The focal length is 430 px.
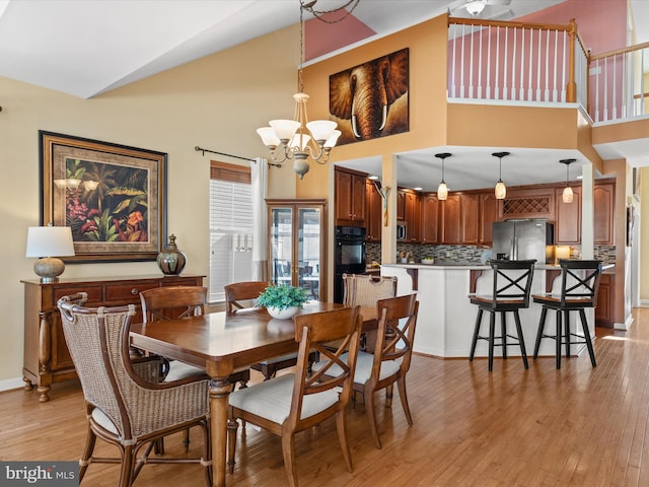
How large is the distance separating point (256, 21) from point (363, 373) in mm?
4123

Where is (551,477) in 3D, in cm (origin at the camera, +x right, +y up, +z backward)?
(123, -127, -231)

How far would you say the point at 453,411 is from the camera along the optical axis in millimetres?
3221

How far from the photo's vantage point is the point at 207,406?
7.20 ft

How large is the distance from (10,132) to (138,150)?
43.0 inches

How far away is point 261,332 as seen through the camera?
248 centimetres

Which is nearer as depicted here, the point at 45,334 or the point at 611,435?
the point at 611,435

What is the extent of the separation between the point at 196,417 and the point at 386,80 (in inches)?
174

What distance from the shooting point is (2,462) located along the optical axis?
7.97 ft

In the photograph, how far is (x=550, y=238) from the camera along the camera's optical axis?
7.21m

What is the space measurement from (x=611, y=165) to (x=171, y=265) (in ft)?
20.9

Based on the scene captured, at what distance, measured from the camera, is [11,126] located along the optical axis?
3.64m

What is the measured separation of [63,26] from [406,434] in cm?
367

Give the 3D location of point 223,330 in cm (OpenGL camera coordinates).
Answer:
(-60, -52, -254)

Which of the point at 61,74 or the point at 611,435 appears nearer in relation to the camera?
the point at 611,435

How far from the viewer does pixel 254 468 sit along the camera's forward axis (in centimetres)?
239

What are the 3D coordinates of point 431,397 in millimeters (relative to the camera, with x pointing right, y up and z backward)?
(882, -1266, -3521)

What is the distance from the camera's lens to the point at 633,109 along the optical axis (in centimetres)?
564

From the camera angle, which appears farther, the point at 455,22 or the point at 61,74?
the point at 455,22

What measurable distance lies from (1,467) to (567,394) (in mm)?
4051

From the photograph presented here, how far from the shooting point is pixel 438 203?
8.48 meters

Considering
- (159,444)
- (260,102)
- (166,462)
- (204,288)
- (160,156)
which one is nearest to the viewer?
(166,462)

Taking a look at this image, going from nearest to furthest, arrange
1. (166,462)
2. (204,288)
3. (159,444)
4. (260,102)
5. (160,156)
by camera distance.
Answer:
(166,462), (159,444), (204,288), (160,156), (260,102)
